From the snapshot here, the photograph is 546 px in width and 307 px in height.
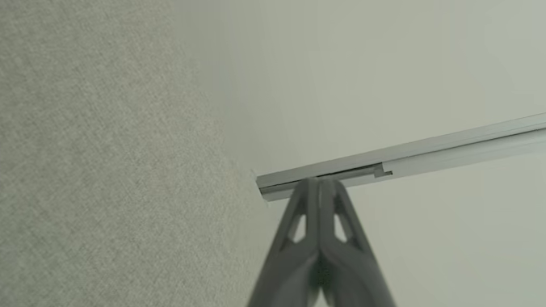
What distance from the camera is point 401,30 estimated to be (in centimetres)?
61.9

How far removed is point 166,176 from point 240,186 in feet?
0.389

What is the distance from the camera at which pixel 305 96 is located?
70.3 cm

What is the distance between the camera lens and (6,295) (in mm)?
169

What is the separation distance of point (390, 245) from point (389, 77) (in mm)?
350

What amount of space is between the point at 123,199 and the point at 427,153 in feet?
1.907

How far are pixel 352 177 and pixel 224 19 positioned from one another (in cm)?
35.9

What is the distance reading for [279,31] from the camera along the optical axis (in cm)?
66.6

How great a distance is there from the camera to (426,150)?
69.1 cm

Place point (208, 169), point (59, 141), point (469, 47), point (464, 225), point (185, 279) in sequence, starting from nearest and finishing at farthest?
point (59, 141)
point (185, 279)
point (208, 169)
point (469, 47)
point (464, 225)

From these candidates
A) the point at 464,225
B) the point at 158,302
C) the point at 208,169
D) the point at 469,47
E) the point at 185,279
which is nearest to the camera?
the point at 158,302

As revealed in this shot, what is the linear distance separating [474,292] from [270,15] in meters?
0.694

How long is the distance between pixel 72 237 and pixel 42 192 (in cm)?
2.6

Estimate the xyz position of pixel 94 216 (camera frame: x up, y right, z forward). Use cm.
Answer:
(-3.3, -9.2, 21.8)

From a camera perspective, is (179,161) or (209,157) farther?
(209,157)

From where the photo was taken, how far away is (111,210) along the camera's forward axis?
22.9 centimetres

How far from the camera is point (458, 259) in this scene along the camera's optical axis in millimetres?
769

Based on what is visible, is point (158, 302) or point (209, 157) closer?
point (158, 302)

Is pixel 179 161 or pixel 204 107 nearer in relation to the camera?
pixel 179 161

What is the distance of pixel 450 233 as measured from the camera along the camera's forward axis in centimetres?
74.8

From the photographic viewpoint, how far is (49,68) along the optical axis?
0.713 ft

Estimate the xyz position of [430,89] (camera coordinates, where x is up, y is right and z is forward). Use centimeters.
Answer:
(11.0, 26.5, 64.5)

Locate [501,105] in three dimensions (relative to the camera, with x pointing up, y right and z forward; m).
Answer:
(0.083, 0.386, 0.628)
